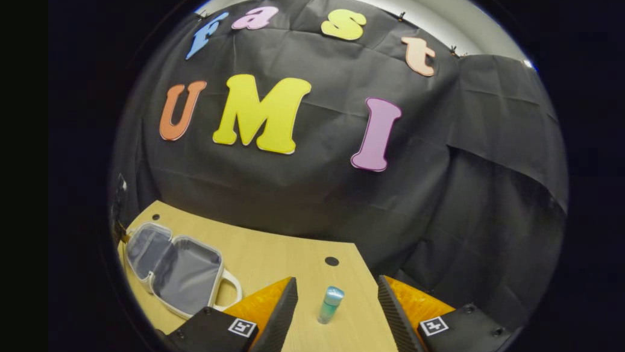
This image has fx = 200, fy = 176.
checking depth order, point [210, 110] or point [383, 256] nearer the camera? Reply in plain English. Looks like point [210, 110].
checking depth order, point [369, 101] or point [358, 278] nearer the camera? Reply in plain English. Looks like point [358, 278].
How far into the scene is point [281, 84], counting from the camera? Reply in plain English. I'd say 62.1 cm.
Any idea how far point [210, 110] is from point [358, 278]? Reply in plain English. roughly 92.1 cm
